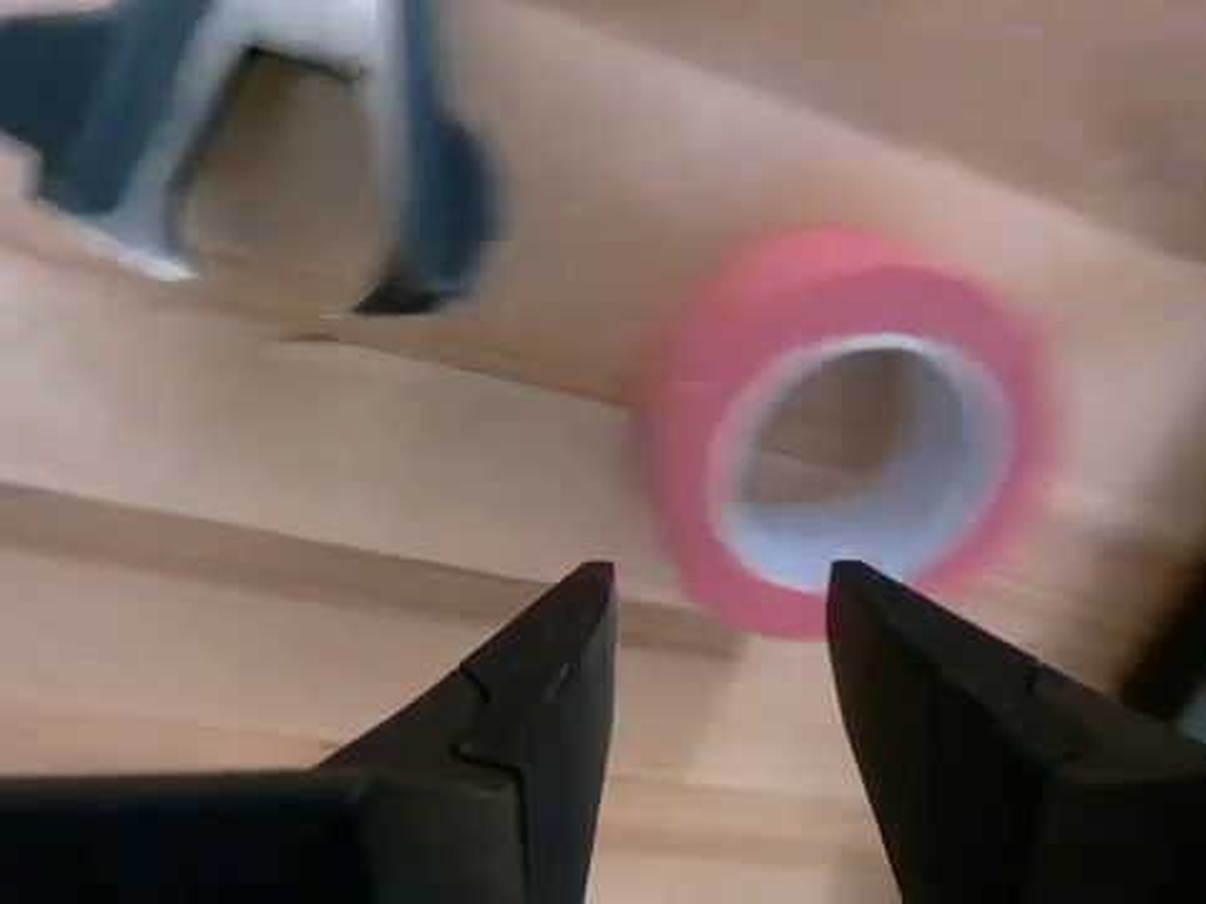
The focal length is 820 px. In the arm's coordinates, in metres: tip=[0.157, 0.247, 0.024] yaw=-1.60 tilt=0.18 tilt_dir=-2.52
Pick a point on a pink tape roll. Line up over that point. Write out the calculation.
Pink tape roll: at (855, 465)
Where the gripper would land: (722, 547)
Error right in the image ≈ 0.025 m
Error up in the image ≈ 0.003 m
Image right, in the arm's axes = (cos(yaw), sin(yaw)) = (cos(-1.60), sin(-1.60)) = (-0.029, -1.000)
Image up, in the arm's axes = (-sin(yaw), cos(yaw)) = (1.000, -0.029)
Move = error right * image right + error up * image up = 0.025 * (-0.029, -1.000) + 0.003 * (1.000, -0.029) = (0.002, -0.025) m
Target = tip + move = (0.157, 0.247) + (0.002, -0.025) = (0.159, 0.222) m
Distance to move = sqrt(0.002^2 + (-0.025)^2) = 0.025 m
Lined up before moving (within 0.02 m)? 0.025 >= 0.02, so no
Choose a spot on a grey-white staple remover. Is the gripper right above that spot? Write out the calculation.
Grey-white staple remover: at (430, 182)
Where the gripper would land: (722, 547)
Error right in the image ≈ -0.035 m
Error up in the image ≈ 0.052 m
Image right, in the arm's axes = (cos(yaw), sin(yaw)) = (cos(-1.60), sin(-1.60)) = (-0.029, -1.000)
Image up, in the arm's axes = (-sin(yaw), cos(yaw)) = (1.000, -0.029)
Move = error right * image right + error up * image up = -0.035 * (-0.029, -1.000) + 0.052 * (1.000, -0.029) = (0.053, 0.033) m
Target = tip + move = (0.157, 0.247) + (0.053, 0.033) = (0.210, 0.280) m
Distance to move = sqrt(0.053^2 + 0.033^2) = 0.062 m
Lined up (within 0.02 m)? 0.062 >= 0.02, so no
